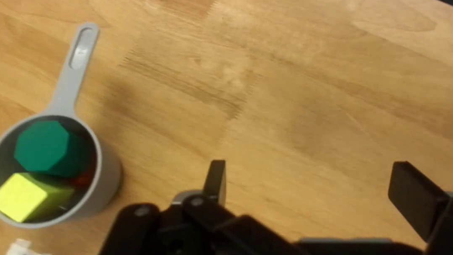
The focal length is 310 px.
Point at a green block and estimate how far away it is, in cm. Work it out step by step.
Location: (52, 151)
Opposite edges: (49, 174), (58, 122)
Size in the image = sqrt((58 - 49)^2 + (174 - 122)^2) = 53 px
Actual size ≈ 3.9 cm
Distance from the camera = focal length * actual size / size in the image = 310 * 3.9 / 53 = 22.8 cm
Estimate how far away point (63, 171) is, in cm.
23.2
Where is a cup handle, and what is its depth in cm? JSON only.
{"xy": [82, 46], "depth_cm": 25.6}
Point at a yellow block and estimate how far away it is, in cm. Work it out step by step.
Location: (26, 197)
Opposite edges: (20, 222), (39, 176)
Size in the image = sqrt((39 - 20)^2 + (222 - 176)^2) = 50 px
Actual size ≈ 3.3 cm
Distance from the camera = focal length * actual size / size in the image = 310 * 3.3 / 50 = 20.5 cm
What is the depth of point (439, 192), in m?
0.13
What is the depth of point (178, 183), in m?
0.28
